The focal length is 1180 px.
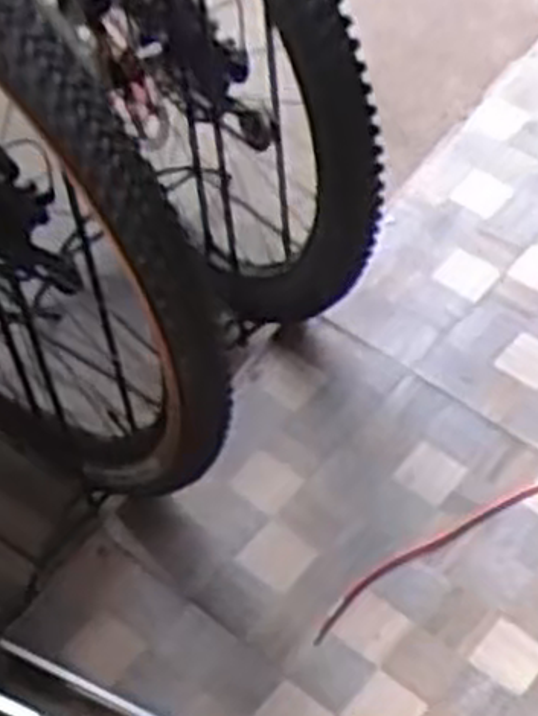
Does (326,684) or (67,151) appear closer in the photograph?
(67,151)

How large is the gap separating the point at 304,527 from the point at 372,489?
9.6cm

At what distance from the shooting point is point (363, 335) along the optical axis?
147.4 cm

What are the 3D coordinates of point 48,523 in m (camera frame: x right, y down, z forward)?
(-0.265, 0.199, 1.398)

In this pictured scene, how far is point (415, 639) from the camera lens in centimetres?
123.9

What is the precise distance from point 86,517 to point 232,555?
0.210 m

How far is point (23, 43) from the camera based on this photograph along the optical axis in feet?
2.881

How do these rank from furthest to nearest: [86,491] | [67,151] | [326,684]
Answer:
[86,491]
[326,684]
[67,151]

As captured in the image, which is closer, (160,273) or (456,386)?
(160,273)

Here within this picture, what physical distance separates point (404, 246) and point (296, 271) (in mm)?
232

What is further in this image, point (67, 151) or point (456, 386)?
point (456, 386)

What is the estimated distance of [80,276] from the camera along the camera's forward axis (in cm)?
129.8

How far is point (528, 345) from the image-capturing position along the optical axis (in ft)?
4.830

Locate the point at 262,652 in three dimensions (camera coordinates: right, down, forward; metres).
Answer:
(-0.006, 0.314, 1.239)

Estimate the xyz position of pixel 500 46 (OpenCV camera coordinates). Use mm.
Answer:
(390, -523, 2043)

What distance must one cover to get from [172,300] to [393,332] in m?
0.556

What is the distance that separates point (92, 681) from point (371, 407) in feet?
1.539

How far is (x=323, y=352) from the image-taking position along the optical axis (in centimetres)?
146.1

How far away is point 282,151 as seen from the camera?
1.328 meters

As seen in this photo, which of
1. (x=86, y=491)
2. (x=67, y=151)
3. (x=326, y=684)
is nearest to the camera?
(x=67, y=151)

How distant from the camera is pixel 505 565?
1293mm

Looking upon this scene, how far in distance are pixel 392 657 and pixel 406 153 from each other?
0.969 meters

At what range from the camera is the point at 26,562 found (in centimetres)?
137.5
